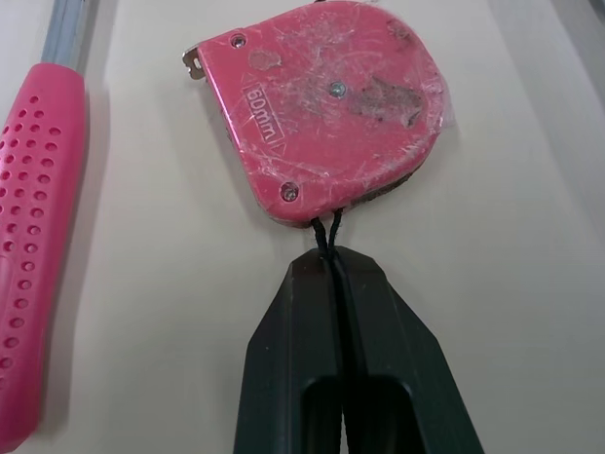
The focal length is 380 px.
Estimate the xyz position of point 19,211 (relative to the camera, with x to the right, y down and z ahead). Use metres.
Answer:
(-0.071, -0.004, 0.094)

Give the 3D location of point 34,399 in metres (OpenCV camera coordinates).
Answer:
(-0.063, 0.041, 0.089)

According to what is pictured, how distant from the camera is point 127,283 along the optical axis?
0.330 ft

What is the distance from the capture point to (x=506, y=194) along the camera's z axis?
101 mm

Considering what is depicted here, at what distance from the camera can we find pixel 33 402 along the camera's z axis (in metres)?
0.089

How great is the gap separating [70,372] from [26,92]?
7.4cm

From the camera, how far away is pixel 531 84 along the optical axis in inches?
4.28

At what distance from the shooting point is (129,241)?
10.3 cm

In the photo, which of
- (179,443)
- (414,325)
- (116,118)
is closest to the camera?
(414,325)

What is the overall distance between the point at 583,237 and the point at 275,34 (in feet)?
0.315

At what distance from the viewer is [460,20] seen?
0.116 m

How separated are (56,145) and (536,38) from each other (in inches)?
5.46

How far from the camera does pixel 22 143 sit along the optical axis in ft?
0.317

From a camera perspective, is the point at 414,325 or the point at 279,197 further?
the point at 279,197

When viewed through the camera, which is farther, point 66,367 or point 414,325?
point 66,367

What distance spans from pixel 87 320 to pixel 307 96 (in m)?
0.081

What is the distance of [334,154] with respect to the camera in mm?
93

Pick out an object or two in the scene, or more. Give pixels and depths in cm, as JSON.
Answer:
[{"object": "tape measure", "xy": [329, 100], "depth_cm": 9.7}]
